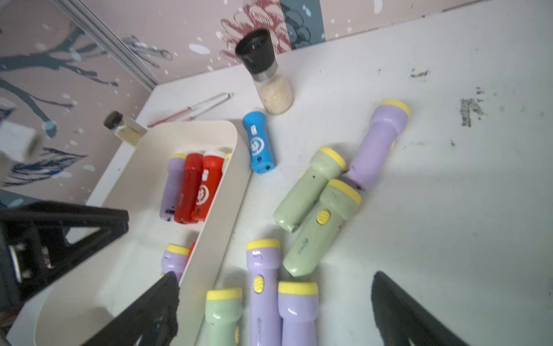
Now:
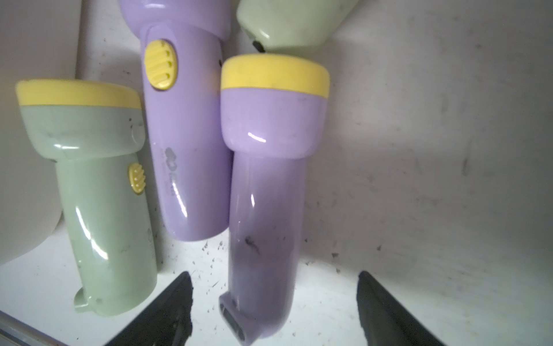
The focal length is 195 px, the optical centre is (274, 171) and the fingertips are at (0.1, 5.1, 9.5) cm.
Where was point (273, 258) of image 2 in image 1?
out of view
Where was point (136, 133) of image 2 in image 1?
[240, 309]
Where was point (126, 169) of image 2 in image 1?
[234, 328]
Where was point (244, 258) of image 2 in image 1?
out of view
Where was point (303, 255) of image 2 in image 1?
out of view
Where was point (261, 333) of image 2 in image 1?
out of view
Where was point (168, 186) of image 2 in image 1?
[257, 336]
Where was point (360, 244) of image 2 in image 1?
out of view
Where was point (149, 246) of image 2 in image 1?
out of view
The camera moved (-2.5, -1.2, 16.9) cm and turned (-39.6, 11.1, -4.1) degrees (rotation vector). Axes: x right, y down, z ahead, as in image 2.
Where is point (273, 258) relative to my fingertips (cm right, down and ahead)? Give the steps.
In image 1: out of view, so can't triangulate
Estimated depth ≈ 8.9 cm
Right of the camera ≈ -0.1 cm
Down from the camera ≈ 3.7 cm
From the fingertips = (right, down, depth) − fingertips = (-0.1, 3.7, 8.9) − (0.1, 5.1, 9.5) = (-0.2, -1.4, -0.6) cm
Between the fingers? maybe
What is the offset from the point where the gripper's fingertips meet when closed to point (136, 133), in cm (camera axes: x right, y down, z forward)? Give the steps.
In image 1: (240, 309)
Lens distortion: small
Corrected for the turn = (240, 309) rotated by (39.6, -11.1, 4.1) degrees = (204, 155)
Disparity in x = 204 − 136 = 68 px
Pixels from centre = 204 − 274 = -70 px
Depth = (focal length × move right − pixels from centre × move ahead) / disparity = (195 × (-2.5) − (-70) × 16.9) / 68 = (-487.5 − (-1183)) / 68 = 695.5 / 68 = 10.2 cm
Right of the camera ≈ -7.3 cm
Down from the camera ≈ -1.8 cm
From the fingertips = (right, down, depth) − fingertips = (-7.3, -1.8, 10.2) − (0.1, 5.1, 9.5) = (-7.4, -6.9, 0.7) cm
Between the fingers? no
